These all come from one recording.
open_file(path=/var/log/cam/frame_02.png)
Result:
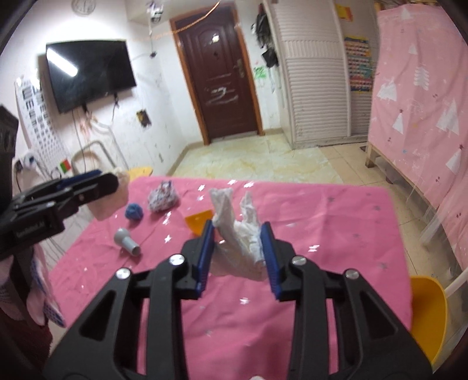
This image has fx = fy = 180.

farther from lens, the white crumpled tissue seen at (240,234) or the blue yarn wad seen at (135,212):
The blue yarn wad
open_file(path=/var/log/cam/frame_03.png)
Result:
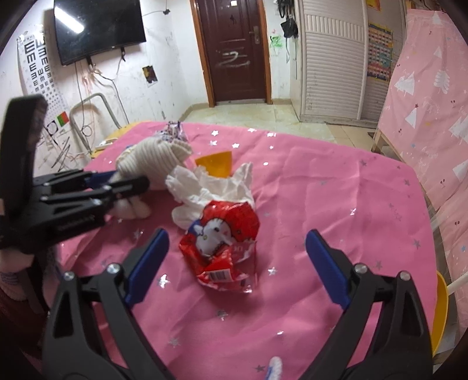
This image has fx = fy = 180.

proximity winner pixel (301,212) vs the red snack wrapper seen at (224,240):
The red snack wrapper seen at (224,240)
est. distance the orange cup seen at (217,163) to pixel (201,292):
5 in
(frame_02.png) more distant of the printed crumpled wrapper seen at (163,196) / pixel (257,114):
Pixel (257,114)
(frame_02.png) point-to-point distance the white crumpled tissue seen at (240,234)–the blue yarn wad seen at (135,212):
10 in
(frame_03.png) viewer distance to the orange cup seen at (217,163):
7 in
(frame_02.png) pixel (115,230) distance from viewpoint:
11 in
